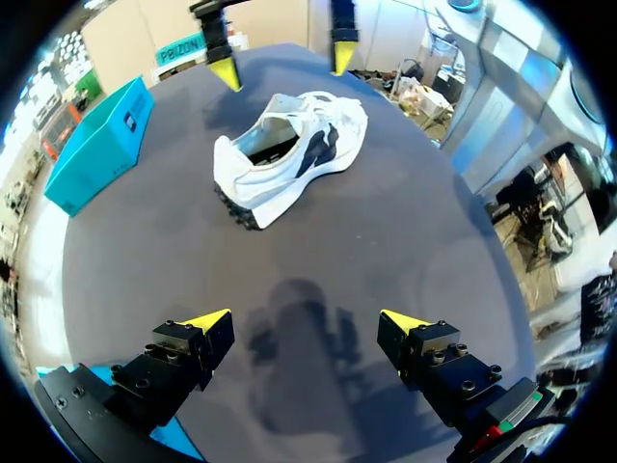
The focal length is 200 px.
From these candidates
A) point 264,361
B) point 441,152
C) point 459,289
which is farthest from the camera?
point 441,152

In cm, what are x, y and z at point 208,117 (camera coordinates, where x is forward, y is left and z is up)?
(37.7, 23.0, 27.8)

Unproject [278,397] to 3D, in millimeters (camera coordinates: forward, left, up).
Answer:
(184, 34, -192)

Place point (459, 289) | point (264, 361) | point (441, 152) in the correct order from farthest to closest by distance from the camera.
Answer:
point (441, 152) > point (459, 289) > point (264, 361)

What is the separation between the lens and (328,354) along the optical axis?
0.209 metres

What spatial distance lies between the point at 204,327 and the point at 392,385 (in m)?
0.240

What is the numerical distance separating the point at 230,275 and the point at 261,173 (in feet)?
0.432

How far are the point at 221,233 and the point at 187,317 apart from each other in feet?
0.409

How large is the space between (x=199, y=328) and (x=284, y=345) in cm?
16.4

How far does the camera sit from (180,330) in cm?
6.8

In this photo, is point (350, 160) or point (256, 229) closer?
point (256, 229)

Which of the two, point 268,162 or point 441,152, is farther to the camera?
point 441,152

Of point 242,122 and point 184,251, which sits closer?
point 184,251

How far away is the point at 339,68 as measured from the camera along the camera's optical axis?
0.129 meters

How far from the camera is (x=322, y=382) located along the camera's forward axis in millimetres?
194

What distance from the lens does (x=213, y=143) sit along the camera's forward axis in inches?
13.27

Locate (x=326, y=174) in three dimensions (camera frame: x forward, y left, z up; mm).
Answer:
(308, -30, 97)

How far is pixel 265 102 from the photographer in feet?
1.292

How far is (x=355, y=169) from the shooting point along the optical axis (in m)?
0.314

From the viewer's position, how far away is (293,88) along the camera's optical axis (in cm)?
42.5

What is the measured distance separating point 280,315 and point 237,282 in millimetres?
67

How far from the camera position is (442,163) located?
33.7 centimetres

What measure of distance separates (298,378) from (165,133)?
1.836 feet
